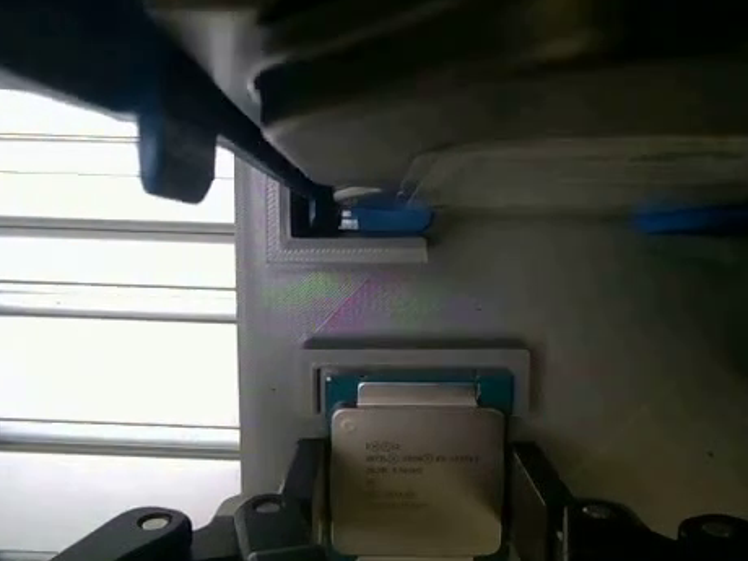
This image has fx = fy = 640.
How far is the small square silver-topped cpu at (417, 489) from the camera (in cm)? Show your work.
Actual size ≈ 3.5 cm
Endpoints: (417, 405), (417, 558)
Size in the image = 558 - 405 = 153 px
Distance from the camera = focal length * actual size / size in the image = 640 * 3.5 / 153 = 14.6 cm
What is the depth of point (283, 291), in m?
0.17
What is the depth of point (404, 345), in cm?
16.9
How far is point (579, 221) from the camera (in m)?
0.17
